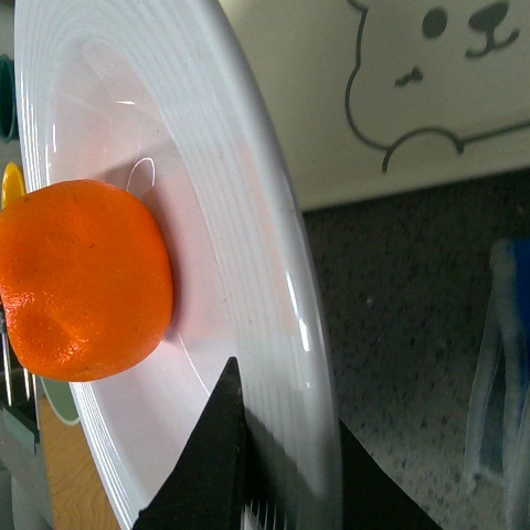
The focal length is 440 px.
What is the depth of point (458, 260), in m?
0.16
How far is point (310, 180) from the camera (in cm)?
21.2
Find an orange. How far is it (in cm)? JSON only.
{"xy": [81, 279], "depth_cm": 13.9}
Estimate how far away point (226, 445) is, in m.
0.07
